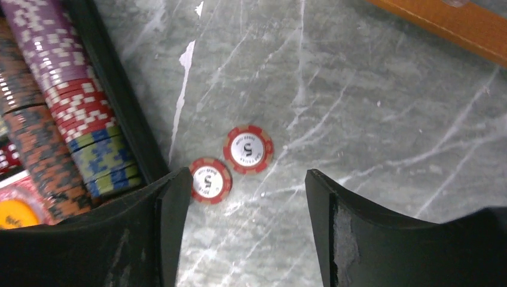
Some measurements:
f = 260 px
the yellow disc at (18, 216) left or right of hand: left
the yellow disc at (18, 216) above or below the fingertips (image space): below
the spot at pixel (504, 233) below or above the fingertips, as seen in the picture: below
